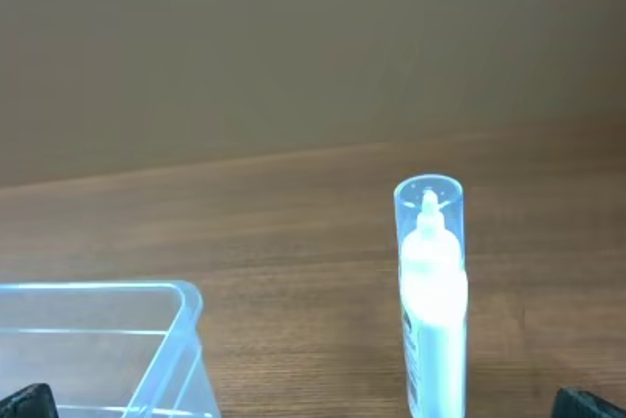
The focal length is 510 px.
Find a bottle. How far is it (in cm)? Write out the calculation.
Position in the image: (429, 193)
Endpoints: (401, 307), (466, 303)
Span in the image = √((466 − 401)² + (307 − 303)²) = 65 px
Real span ≈ 2.8 cm
Distance = focal length × real span / span in the image = 510 × 2.8 / 65 = 22.0 cm
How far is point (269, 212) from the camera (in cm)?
50.9
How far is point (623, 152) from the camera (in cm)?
48.8
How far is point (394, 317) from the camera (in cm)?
35.7
